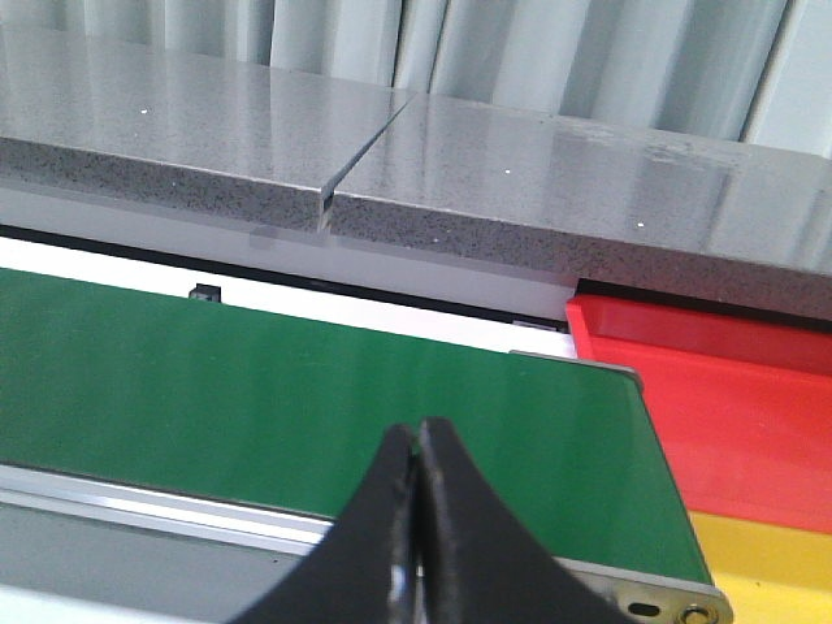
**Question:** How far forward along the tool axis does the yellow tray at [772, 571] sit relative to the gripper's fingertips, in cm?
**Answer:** 15.4 cm

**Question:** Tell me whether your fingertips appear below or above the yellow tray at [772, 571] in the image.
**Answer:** above

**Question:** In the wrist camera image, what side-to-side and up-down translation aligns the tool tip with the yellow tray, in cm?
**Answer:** right: 18.0 cm, then down: 17.2 cm

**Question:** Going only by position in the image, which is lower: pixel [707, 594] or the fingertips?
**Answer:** pixel [707, 594]

